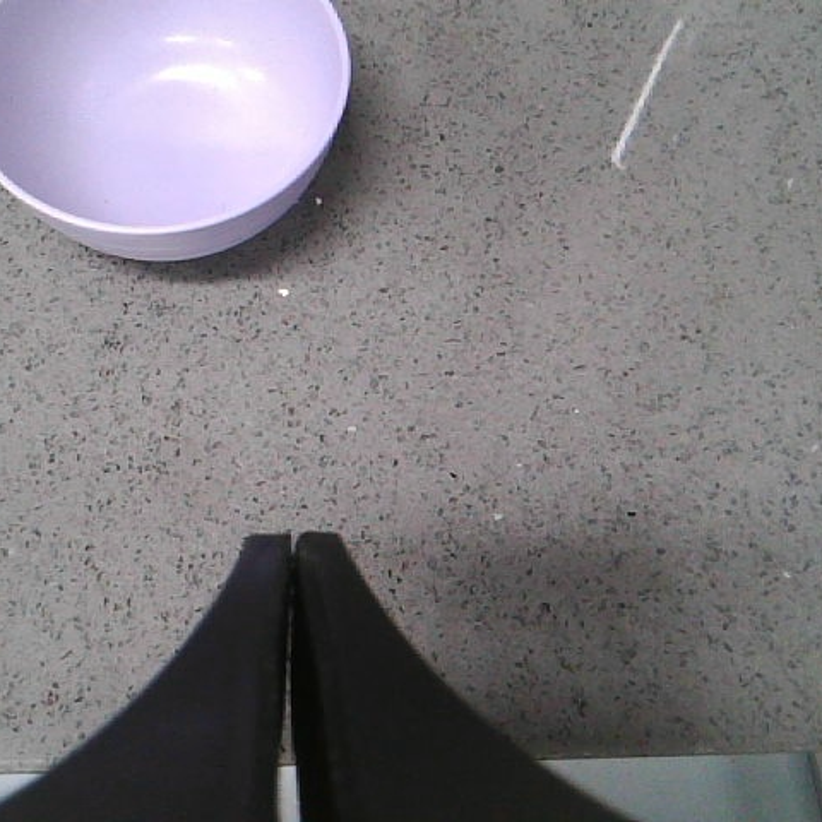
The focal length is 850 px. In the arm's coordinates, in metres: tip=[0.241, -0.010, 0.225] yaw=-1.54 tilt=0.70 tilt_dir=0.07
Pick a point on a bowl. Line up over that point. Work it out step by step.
Bowl: at (154, 119)
Spot straight below the gripper: (298, 640)
Offset right in the picture ≈ -0.060 m
Offset up in the picture ≈ 0.201 m
Picture right, in the arm's axes = (cos(yaw), sin(yaw)) = (cos(-1.54), sin(-1.54)) = (0.031, -1.000)
Picture up, in the arm's axes = (-sin(yaw), cos(yaw)) = (1.000, 0.031)
Move = offset right × picture right + offset up × picture up = -0.060 × (0.031, -1.000) + 0.201 × (1.000, 0.031) = (0.199, 0.066) m
Target = tip + move = (0.241, -0.010) + (0.199, 0.066) = (0.440, 0.056) m
Distance to move = √(0.199² + 0.066²) = 0.210 m
Lined up to begin with (within 0.02 m)? 0.210 ≥ 0.02, so no
